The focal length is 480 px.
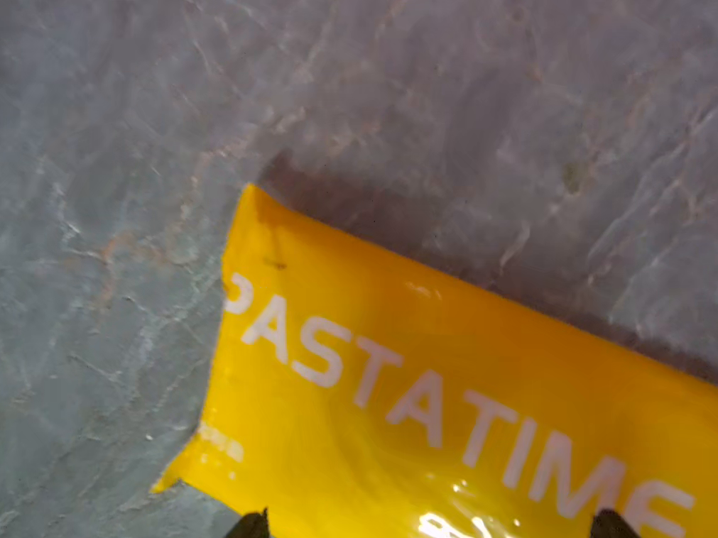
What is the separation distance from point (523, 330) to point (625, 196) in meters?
0.046

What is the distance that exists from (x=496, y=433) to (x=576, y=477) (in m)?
0.019

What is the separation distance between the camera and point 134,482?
18.1cm

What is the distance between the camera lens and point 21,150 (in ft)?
0.690

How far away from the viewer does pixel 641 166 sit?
0.118m

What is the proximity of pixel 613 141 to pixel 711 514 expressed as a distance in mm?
85

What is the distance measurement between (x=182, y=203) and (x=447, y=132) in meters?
0.096

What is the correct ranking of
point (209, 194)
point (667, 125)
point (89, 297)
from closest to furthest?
point (667, 125), point (209, 194), point (89, 297)

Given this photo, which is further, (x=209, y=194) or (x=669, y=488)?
(x=209, y=194)

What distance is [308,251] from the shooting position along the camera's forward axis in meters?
0.130

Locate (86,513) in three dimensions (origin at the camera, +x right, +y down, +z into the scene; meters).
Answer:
(-0.098, 0.083, 0.189)

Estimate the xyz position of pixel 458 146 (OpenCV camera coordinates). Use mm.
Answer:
(30, -34, 138)

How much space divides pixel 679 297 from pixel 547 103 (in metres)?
0.060

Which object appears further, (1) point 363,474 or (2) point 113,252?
(2) point 113,252

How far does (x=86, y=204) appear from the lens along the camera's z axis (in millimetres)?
195

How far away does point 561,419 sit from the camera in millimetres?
100

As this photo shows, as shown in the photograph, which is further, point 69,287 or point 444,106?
point 69,287

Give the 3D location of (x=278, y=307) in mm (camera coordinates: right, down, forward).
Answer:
(-20, 9, 129)

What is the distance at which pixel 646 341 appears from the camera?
115mm

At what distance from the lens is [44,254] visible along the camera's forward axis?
0.666ft

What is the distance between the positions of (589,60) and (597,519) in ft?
0.352

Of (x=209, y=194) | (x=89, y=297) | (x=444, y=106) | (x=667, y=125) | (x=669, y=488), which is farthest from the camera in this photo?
(x=89, y=297)

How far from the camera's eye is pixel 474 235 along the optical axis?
135 mm
